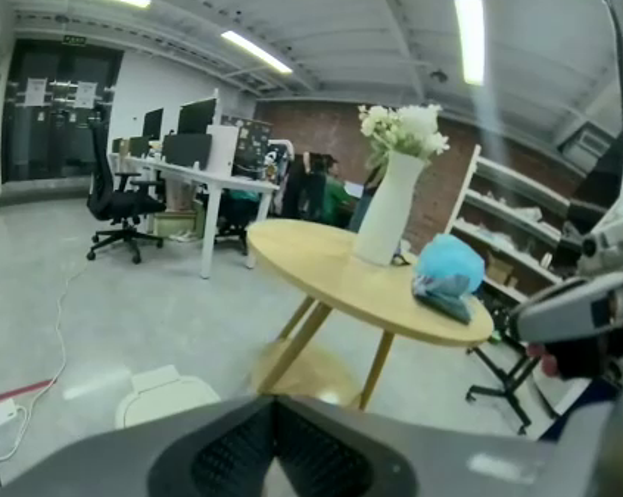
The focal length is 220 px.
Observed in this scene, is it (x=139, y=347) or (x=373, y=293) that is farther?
(x=139, y=347)

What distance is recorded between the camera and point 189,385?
0.36 m

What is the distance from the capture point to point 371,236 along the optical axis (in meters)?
0.49

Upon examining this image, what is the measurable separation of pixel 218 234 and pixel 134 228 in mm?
875

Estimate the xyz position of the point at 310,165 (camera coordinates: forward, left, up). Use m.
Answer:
(2.955, 0.002, 1.113)

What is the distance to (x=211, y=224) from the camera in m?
1.41

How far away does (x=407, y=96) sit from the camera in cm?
329.4

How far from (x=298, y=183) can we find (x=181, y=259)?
2102 millimetres

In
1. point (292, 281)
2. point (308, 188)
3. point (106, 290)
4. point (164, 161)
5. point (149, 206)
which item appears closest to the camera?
point (292, 281)

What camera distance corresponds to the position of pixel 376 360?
2.033 feet

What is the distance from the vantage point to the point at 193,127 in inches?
60.67

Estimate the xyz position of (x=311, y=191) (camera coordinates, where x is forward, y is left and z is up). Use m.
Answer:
(2.927, -0.008, 0.743)

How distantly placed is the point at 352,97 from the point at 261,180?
10.443 feet

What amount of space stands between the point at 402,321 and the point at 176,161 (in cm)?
192.2

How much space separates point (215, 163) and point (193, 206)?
107.8 cm

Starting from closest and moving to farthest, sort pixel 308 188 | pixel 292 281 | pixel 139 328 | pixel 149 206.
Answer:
1. pixel 292 281
2. pixel 139 328
3. pixel 149 206
4. pixel 308 188

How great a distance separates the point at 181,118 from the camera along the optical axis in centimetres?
164.8

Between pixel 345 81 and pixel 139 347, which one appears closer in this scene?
pixel 139 347

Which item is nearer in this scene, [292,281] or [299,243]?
[292,281]

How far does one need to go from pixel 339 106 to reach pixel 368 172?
1.48m

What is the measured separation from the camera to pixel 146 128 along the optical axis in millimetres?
2127

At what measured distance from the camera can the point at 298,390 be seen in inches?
22.91

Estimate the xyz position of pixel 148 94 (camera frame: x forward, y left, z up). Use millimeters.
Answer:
(3074, 2831, 3012)
